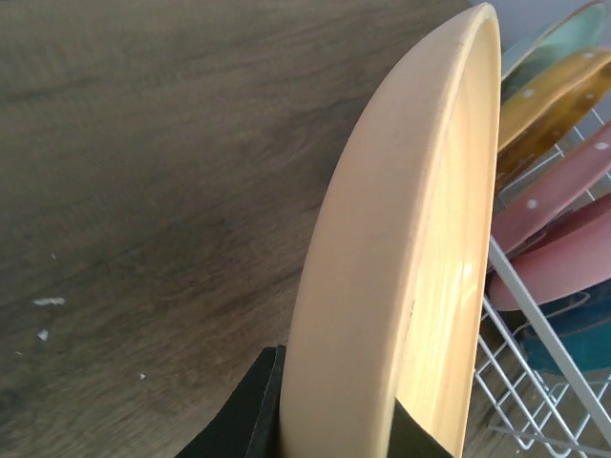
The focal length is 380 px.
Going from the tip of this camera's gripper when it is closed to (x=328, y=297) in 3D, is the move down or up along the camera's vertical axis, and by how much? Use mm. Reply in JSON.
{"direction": "up", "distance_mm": 24}

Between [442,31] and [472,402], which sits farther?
[472,402]

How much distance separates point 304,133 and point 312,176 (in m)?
0.048

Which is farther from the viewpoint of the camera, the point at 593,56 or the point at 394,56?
the point at 394,56

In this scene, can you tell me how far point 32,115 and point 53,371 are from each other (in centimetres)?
17.8

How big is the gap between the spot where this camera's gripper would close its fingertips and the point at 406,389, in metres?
0.082

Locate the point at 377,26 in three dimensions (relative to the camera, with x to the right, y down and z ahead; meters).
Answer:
(0.090, -0.274, 0.493)

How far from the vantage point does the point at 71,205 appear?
25.2 cm

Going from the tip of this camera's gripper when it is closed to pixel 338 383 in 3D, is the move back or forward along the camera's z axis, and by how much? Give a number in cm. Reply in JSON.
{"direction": "back", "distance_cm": 4.1}

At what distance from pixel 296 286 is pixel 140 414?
0.138 meters

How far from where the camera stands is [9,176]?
0.796 ft

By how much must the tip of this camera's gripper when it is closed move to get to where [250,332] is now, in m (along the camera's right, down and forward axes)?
(-0.044, 0.039, 0.178)

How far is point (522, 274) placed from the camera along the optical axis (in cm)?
28.0

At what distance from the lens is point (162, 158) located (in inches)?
11.57

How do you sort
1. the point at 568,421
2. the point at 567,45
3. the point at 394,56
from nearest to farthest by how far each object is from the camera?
1. the point at 567,45
2. the point at 568,421
3. the point at 394,56

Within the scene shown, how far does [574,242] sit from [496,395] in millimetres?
174

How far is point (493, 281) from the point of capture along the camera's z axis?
295 millimetres

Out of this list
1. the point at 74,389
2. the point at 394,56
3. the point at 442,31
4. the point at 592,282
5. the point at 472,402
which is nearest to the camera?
the point at 442,31

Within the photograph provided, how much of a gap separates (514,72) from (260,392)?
28.9 cm

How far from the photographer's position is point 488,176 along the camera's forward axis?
17.8 cm

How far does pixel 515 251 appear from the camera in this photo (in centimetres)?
28.9

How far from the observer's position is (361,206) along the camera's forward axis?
0.063m

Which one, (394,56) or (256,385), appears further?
(394,56)

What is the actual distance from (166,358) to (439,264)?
182mm

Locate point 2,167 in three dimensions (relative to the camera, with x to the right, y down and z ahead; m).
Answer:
(-0.202, -0.043, 0.243)

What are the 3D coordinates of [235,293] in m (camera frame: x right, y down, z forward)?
(-0.055, 0.046, 0.279)

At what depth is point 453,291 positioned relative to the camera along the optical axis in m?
0.187
